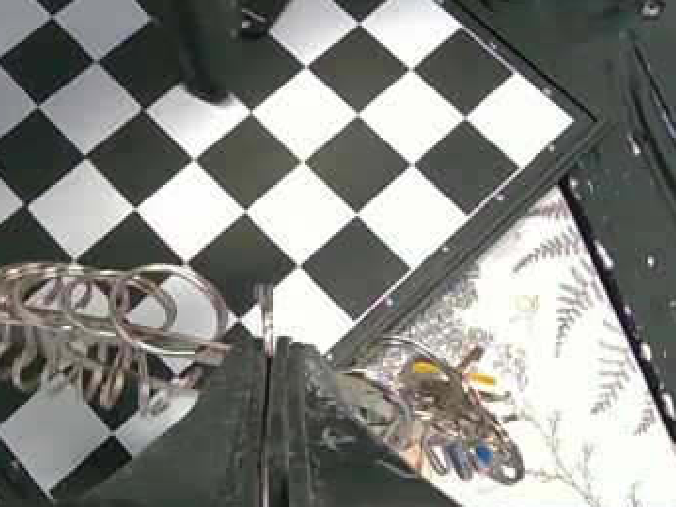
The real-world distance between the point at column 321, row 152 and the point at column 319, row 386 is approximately 28.4 cm.
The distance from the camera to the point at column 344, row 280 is 37.3 cm.
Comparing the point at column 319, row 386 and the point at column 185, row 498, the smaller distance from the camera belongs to the point at column 185, row 498.
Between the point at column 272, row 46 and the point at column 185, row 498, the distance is 35.4 cm.
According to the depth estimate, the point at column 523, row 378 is 38.2 cm from the camera.
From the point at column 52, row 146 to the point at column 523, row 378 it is 24.1 cm.
